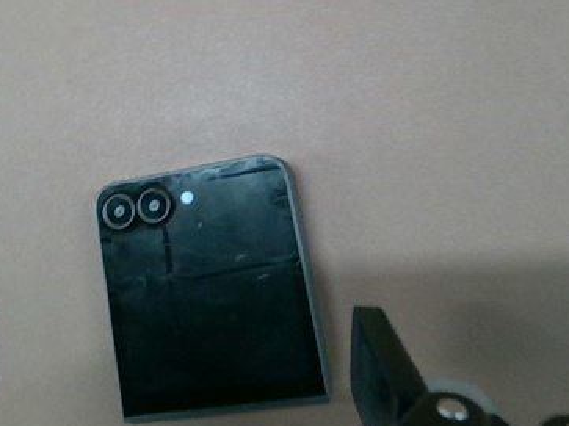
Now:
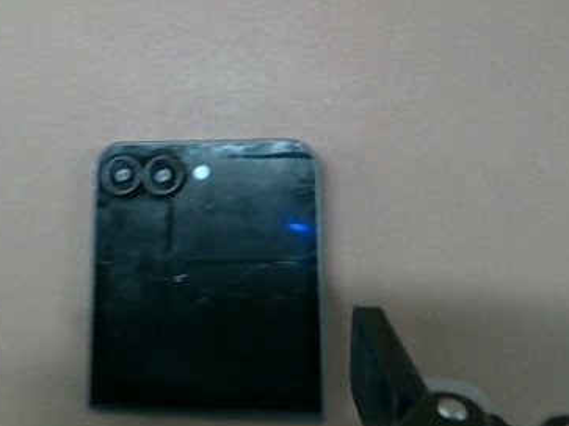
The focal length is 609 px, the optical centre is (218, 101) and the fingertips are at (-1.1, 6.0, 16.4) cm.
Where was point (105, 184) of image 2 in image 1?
[106, 221]
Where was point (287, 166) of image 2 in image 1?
[260, 179]
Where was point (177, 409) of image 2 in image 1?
[201, 409]
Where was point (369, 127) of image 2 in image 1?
[331, 130]
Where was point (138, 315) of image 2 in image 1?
[152, 333]
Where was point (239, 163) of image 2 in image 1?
[218, 184]
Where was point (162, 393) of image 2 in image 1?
[185, 397]
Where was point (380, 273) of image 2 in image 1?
[363, 258]
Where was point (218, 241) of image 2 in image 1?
[210, 256]
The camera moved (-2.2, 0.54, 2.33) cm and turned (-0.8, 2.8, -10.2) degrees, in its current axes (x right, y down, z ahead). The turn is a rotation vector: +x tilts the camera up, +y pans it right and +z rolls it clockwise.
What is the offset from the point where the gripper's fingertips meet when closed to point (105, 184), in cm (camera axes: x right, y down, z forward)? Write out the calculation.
In image 1: (106, 221)
Lens distortion: small
Without the rotation = (106, 221) rotated by (0.8, -2.8, 10.2) degrees = (56, 189)
Disparity in x = 56 - 105 = -49 px
Pixels from centre = 56 - 218 = -162 px
Depth = (focal length · move right - pixels from centre · move ahead) / disparity = (609 · (-2.2) - (-162) · 2.33) / (-49) = (-1339.8 - (-377.46)) / (-49) = -962.34 / (-49) = 19.6 cm
Right of the camera = (x - centre x) · depth / focal length = (105 - 218) · 19.6 / 609 = -3.6 cm
Down from the camera = (y - centre y) · depth / focal length = (184 - 101) · 19.6 / 609 = 2.7 cm
Offset = (right, down, depth) - fingertips = (-3.6, 2.7, 19.6) - (-1.1, 6.0, 16.4) = (-2.5, -3.3, 3.2) cm
Would closing now pinch that exact spot? no
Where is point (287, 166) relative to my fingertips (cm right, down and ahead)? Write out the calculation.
In image 1: (260, 179)
Lens distortion: small
Without the rotation = (260, 179) rotated by (0.8, -2.8, 10.2) degrees = (217, 174)
Disparity in x = 217 - 287 = -70 px
Pixels from centre = 217 - 218 = -1 px
Depth = (focal length · move right - pixels from centre · move ahead) / disparity = (609 · (-2.2) - (-1) · 2.33) / (-70) = (-1339.8 - (-2.33)) / (-70) = -1337.47 / (-70) = 19.1 cm
Right of the camera = (x - centre x) · depth / focal length = (287 - 218) · 19.1 / 609 = 2.2 cm
Down from the camera = (y - centre y) · depth / focal length = (166 - 101) · 19.1 / 609 = 2.0 cm
Offset = (right, down, depth) - fingertips = (2.2, 2.0, 19.1) - (-1.1, 6.0, 16.4) = (3.3, -4.0, 2.7) cm
Would closing now pinch that exact spot? no
